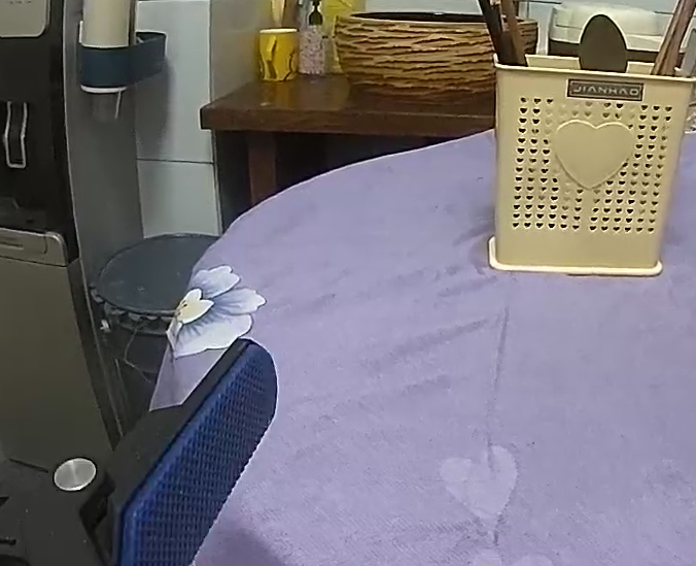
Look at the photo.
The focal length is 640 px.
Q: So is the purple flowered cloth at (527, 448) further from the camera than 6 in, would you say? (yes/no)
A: yes
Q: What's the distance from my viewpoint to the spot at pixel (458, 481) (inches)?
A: 10.8 in
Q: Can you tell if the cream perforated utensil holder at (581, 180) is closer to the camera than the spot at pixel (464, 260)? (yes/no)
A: yes
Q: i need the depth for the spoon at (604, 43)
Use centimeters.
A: 39.6 cm
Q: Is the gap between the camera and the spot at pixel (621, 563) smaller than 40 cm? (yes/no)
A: yes
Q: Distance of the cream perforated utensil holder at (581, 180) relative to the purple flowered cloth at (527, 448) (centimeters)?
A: 21.1 cm
